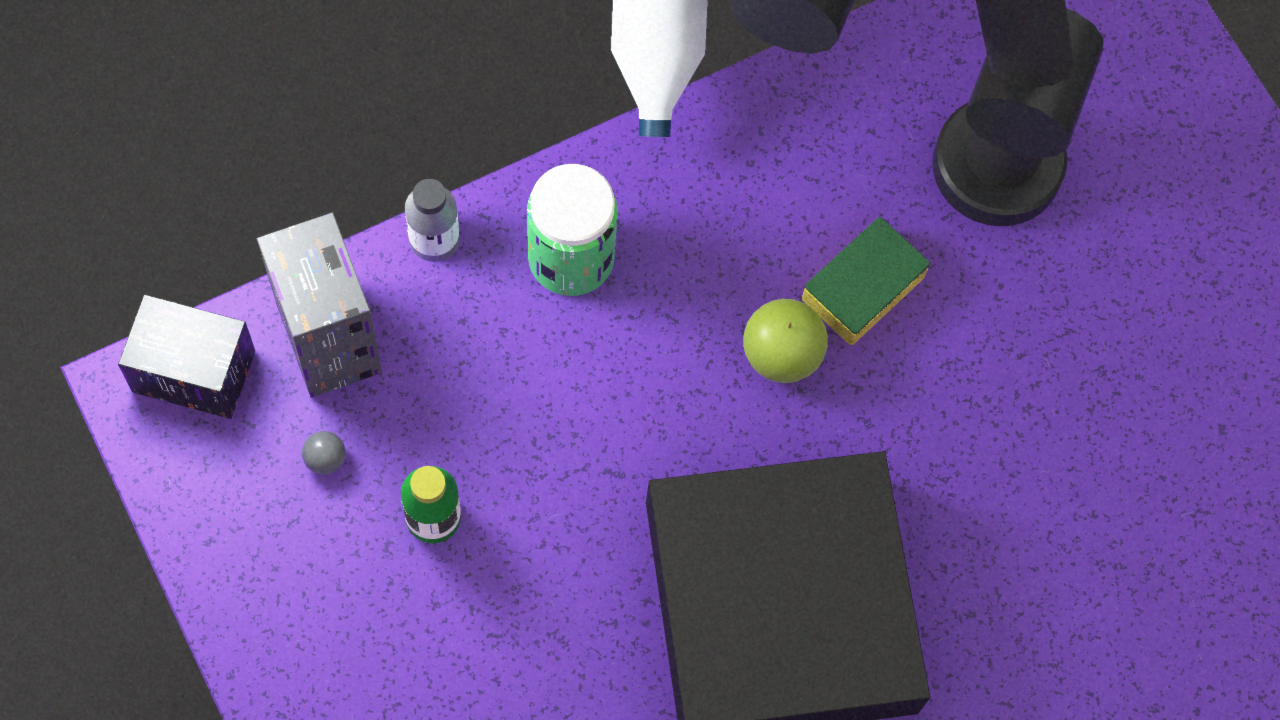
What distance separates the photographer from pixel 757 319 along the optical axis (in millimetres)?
2137

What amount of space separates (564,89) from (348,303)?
122.1cm

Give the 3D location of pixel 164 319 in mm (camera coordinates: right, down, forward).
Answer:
(-428, -36, 2095)

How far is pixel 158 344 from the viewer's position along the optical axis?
208.7cm

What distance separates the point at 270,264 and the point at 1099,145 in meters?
0.82

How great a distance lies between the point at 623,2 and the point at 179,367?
52.4 centimetres

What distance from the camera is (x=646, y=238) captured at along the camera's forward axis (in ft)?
7.30

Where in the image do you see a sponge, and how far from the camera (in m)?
(865, 280), 2.179 m

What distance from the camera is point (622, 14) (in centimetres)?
214.7

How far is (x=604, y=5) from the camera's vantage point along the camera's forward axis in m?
3.23

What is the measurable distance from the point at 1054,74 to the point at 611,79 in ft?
4.08

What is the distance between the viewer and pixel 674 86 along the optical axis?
2.16 metres

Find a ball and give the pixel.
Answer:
(323, 452)

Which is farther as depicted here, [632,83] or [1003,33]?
[632,83]

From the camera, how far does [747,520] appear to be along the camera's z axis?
6.746 feet

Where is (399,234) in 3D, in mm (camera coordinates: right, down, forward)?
(-229, -120, 2216)

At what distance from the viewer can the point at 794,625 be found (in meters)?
2.02

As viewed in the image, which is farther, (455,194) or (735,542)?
(455,194)

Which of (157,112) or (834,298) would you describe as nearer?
(834,298)
